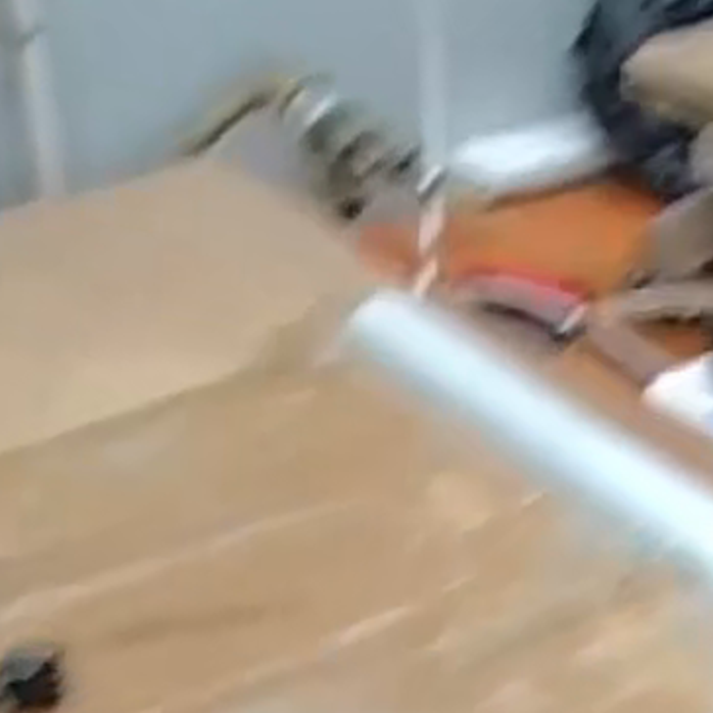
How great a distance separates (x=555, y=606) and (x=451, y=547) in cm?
4.5

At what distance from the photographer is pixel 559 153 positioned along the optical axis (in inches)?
42.69

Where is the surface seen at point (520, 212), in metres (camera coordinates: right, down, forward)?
(0.112, -0.098, 1.043)

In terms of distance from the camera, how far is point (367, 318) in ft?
1.97

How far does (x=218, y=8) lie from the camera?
1100mm

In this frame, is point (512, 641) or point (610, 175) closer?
point (512, 641)

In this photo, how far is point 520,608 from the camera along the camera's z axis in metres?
0.43

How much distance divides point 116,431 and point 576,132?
62.9cm

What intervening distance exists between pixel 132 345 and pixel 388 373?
0.14 m

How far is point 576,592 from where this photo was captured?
1.415 feet

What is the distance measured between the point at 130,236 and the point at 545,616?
0.38 meters

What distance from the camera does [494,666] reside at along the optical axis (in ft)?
1.35

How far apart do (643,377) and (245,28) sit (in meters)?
0.47

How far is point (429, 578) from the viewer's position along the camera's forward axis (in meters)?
0.45

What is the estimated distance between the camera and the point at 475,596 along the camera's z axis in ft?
1.44

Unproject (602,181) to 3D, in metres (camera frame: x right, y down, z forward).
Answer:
(0.173, -0.123, 1.074)

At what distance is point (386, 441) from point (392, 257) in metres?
0.29

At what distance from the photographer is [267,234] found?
29.06 inches

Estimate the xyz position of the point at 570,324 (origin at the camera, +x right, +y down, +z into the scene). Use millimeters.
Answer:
(107, -16, 759)
